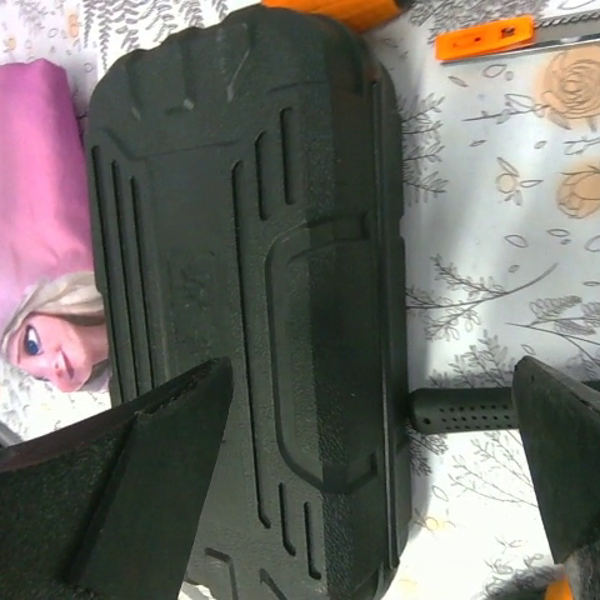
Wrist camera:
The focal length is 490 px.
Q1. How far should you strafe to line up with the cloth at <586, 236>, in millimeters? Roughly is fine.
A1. right 81

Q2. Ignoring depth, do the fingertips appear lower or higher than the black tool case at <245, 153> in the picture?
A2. lower

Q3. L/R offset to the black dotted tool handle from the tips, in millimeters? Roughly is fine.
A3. right 42

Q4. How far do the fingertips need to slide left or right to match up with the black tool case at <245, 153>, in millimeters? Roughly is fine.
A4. left 45

